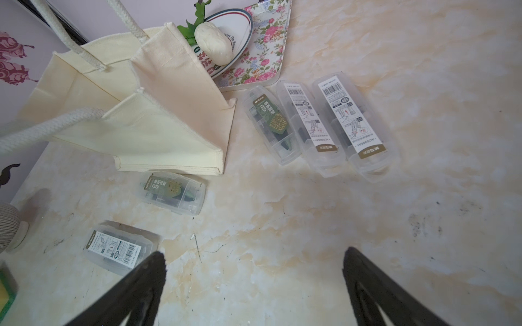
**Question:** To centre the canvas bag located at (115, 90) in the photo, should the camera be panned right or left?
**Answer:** Left

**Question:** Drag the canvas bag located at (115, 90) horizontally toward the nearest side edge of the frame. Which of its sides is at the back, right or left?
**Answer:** Right

